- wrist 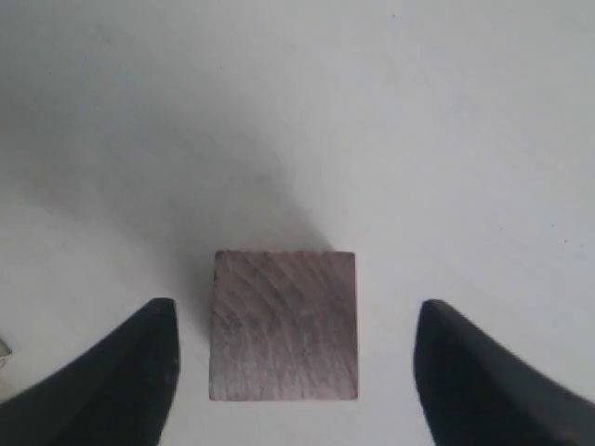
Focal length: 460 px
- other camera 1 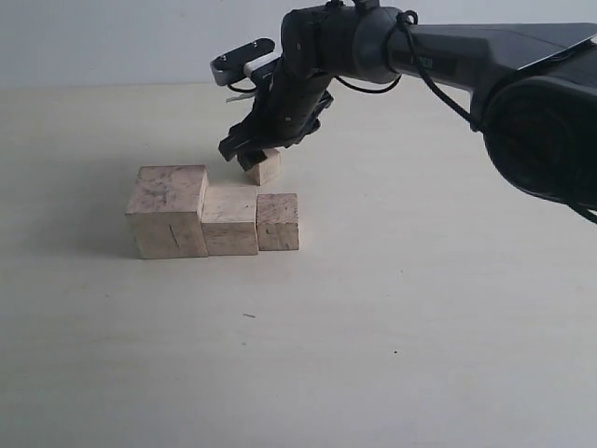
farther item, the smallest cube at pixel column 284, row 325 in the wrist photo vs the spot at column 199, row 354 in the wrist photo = spot at column 199, row 354 in the wrist photo
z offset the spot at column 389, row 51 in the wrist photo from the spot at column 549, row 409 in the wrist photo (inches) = 3.9
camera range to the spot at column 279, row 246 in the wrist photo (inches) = 6.3
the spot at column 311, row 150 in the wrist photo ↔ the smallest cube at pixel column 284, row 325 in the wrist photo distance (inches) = 2.7
